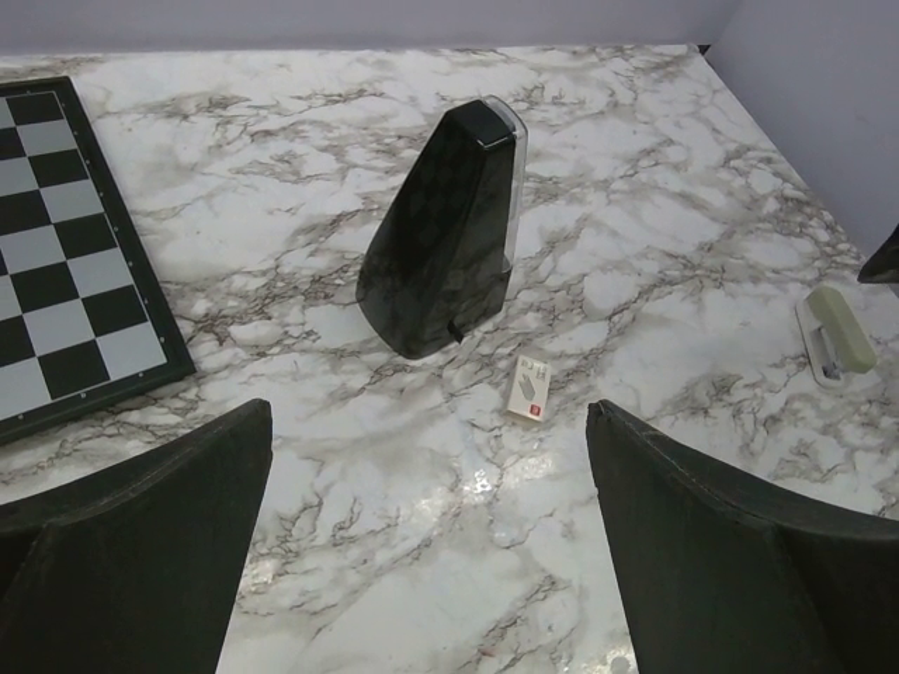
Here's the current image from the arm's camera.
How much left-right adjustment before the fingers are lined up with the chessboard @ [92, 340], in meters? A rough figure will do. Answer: 0.24 metres to the left
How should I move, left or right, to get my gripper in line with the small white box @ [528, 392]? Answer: right
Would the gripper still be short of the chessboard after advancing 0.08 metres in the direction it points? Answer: yes
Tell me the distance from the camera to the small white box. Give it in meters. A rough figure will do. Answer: 0.45 metres
